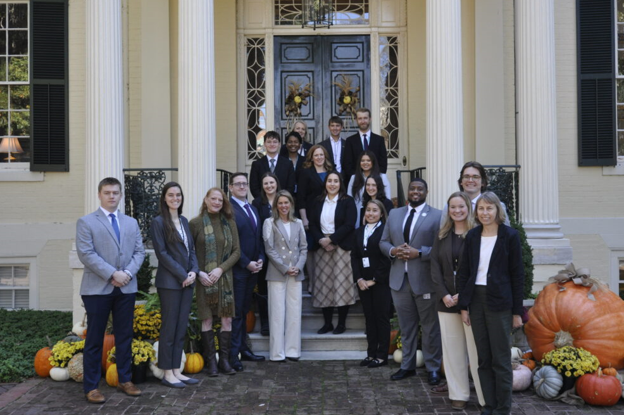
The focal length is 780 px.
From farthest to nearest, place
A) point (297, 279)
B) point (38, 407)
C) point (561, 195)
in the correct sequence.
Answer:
point (561, 195)
point (297, 279)
point (38, 407)

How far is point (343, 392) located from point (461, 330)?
1.31m

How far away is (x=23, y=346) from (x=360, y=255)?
409 centimetres

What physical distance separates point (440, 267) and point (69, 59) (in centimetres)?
772

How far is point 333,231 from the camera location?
8797 millimetres

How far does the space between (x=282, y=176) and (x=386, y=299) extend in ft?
7.29

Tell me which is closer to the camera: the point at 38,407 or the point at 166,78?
the point at 38,407

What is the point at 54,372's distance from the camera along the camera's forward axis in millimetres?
7935

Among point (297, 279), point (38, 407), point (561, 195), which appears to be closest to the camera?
point (38, 407)

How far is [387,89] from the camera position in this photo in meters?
12.5

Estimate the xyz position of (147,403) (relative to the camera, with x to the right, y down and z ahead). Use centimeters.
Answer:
(-146, 175, 700)

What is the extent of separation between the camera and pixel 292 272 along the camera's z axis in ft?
27.5

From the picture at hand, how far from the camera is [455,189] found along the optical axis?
31.1ft

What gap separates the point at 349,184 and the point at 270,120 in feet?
11.1

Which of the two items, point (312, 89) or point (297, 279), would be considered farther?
point (312, 89)

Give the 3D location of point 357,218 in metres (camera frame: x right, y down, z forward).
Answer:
(0.52, 0.12, 8.80)

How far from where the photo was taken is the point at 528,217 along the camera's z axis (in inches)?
395

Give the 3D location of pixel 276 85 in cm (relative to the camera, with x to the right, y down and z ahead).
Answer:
(-58, -198, 1257)

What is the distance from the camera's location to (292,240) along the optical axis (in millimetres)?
8444

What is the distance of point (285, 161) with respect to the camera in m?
9.58

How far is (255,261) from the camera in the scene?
8.43 m

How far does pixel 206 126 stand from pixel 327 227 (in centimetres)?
205
